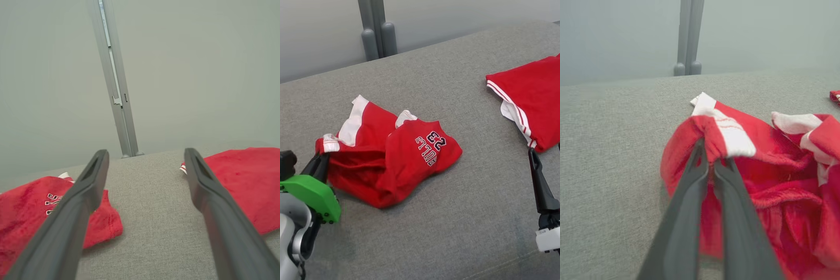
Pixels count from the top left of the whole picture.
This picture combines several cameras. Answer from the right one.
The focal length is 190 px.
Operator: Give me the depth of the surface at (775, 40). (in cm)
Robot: 73.7 cm.
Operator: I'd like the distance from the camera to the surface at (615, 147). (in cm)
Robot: 22.2 cm.
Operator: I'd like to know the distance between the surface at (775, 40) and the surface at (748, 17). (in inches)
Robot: 7.0 in.
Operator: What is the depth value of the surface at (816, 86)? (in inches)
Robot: 16.4 in.
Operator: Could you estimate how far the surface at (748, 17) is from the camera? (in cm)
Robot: 62.6 cm.
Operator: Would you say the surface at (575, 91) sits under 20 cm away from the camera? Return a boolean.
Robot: False
